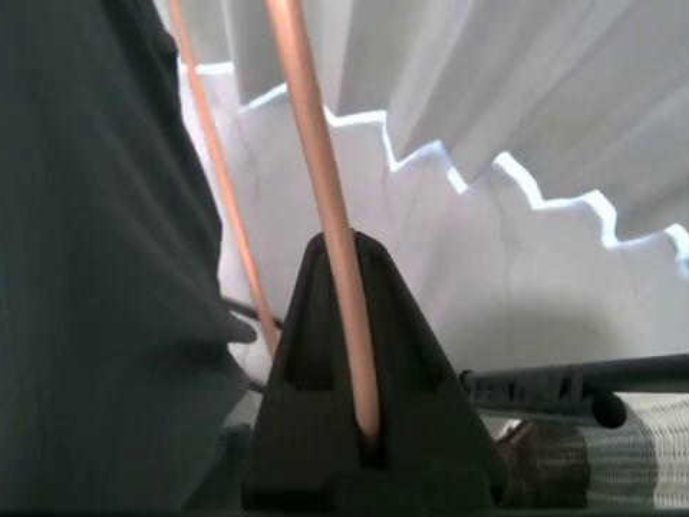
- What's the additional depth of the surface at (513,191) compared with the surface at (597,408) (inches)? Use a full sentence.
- Along the optical axis, the surface at (513,191) is offset behind the surface at (597,408) by 35.8 in.
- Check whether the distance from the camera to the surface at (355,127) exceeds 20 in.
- yes
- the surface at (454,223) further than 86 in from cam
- no
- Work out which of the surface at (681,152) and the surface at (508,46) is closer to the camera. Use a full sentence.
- Comparing the surface at (681,152) and the surface at (508,46), the smaller distance from the camera belongs to the surface at (508,46).
